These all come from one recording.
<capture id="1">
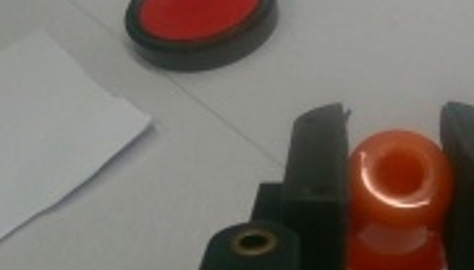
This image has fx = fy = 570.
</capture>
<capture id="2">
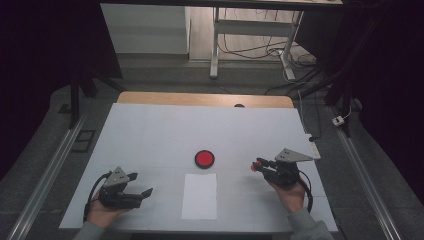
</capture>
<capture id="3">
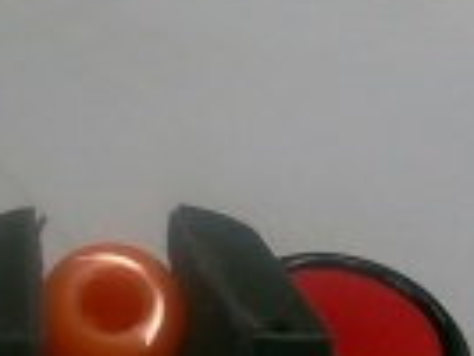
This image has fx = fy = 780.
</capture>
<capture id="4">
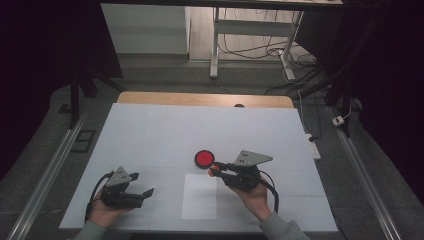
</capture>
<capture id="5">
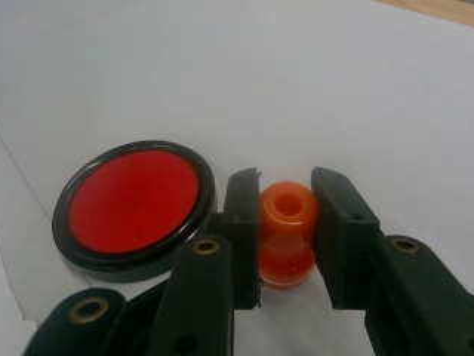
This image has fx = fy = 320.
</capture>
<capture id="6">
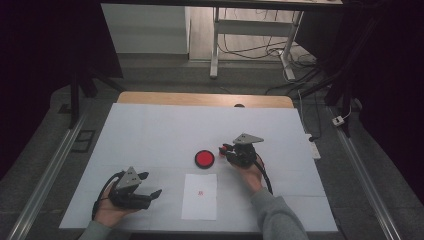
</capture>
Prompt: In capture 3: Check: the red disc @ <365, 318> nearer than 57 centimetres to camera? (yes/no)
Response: yes

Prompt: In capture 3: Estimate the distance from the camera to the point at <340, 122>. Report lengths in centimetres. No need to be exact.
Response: 33 centimetres or so.

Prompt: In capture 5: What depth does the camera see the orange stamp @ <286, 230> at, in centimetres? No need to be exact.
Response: 9 centimetres or so.

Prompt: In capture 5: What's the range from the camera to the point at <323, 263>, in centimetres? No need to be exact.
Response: Its depth is about 8 centimetres.

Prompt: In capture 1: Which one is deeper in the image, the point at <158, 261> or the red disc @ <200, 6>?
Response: The red disc @ <200, 6>.

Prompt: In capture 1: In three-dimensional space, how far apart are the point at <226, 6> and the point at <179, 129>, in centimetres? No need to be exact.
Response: The distance is about 6 centimetres.

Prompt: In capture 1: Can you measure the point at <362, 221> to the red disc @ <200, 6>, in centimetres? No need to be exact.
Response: roughly 19 centimetres

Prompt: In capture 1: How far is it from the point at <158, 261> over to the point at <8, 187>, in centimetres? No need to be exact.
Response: 7 centimetres

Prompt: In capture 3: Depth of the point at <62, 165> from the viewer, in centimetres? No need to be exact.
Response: The point at <62, 165> sits about 30 centimetres away.

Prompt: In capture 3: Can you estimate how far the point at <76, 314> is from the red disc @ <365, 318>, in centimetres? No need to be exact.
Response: It comes to 16 centimetres.

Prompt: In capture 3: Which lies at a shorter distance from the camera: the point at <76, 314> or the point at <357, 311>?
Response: That's the point at <76, 314>.

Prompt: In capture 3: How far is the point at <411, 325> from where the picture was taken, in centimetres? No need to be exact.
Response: Looks like 23 centimetres.

